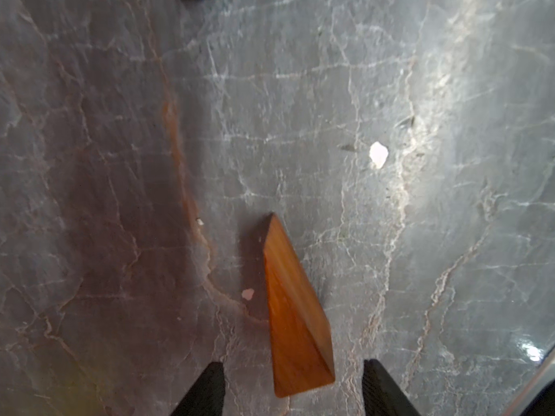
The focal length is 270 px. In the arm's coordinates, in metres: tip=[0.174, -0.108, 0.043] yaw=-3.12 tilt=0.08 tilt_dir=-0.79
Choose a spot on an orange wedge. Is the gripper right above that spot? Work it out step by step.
Orange wedge: at (295, 315)
Going straight down, the gripper lands at: (294, 363)
Error right in the picture ≈ 0.000 m
Error up in the picture ≈ 0.020 m
Picture right, in the arm's axes = (cos(yaw), sin(yaw)) = (cos(-3.12), sin(-3.12)) = (-1.000, -0.022)
Picture up, in the arm's axes = (-sin(yaw), cos(yaw)) = (0.022, -1.000)
Move = error right × picture right + error up × picture up = 0.000 × (-1.000, -0.022) + 0.020 × (0.022, -1.000) = (0.000, -0.020) m
Goal = tip + move = (0.174, -0.108) + (0.000, -0.020) = (0.174, -0.128) m
Length of the move = √(0.000² + (-0.020)²) = 0.02000 m
Lined up (within 0.02 m)? 0.02000 ≥ 0.02, so no
